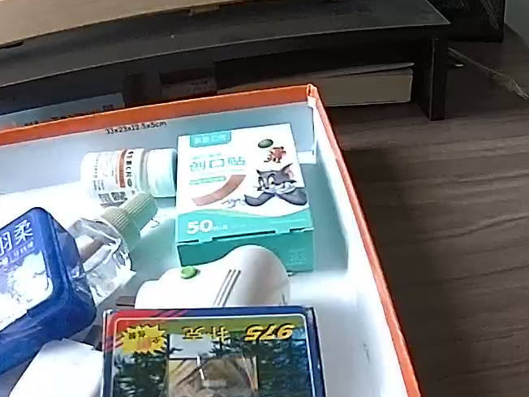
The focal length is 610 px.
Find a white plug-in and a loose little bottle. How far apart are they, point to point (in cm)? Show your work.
White plug-in: at (225, 279), depth ~ 25.1 cm
Loose little bottle: at (111, 243), depth ~ 31.7 cm
Difference in the image plane ~ 6.1 cm
Depth difference = 31.7 - 25.1 = 6.6 cm
Total distance = sqrt(difference in the image plane**2 + depth difference**2) = sqrt(6.1**2 + 6.6**2) = 9.0 cm
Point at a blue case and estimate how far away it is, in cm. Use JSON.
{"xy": [2, 299], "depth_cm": 26.6}
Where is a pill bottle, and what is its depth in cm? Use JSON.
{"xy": [127, 174], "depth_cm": 35.5}
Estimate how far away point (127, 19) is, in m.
0.41
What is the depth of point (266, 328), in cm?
14.9
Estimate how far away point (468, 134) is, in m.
0.39
